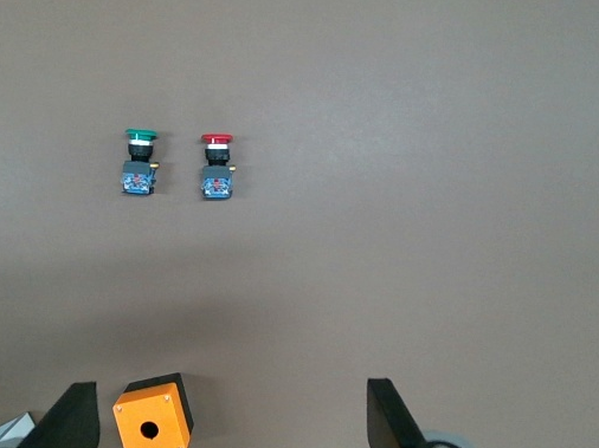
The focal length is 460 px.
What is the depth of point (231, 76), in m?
0.568
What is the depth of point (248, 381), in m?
0.602
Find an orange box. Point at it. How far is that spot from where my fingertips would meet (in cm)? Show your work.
Where the fingertips would meet: pixel (233, 388), depth ≈ 16.4 cm
Orange box: pixel (150, 411), depth ≈ 54.3 cm
Forward = object depth - fingertip depth = 54.3 - 16.4 = 37.9 cm
Right of the fingertips ≈ -12.3 cm
Down from the fingertips ≈ 16.7 cm
Distance = √(forward² + right² + down²) = √(37.9² + (-12.3)² + 16.7²) = 43.2 cm
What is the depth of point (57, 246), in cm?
58.9
